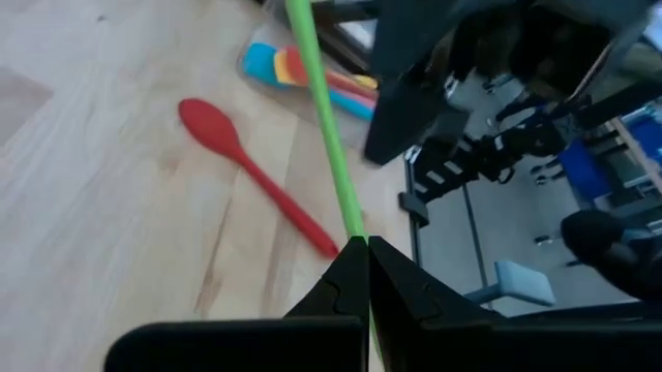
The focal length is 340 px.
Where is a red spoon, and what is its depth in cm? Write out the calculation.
Position in the image: (210, 127)
Endpoints: (182, 101), (321, 227)
Size in the image = √((321 - 182)² + (227 - 101)²) = 188 px
Real size ≈ 16.9 cm
Depth = focal length × real size / size in the image = 340 × 16.9 / 188 = 30.6 cm
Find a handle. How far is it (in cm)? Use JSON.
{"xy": [302, 220], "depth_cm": 31.1}
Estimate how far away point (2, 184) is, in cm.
19.1
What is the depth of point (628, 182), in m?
2.955
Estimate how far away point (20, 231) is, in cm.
18.6
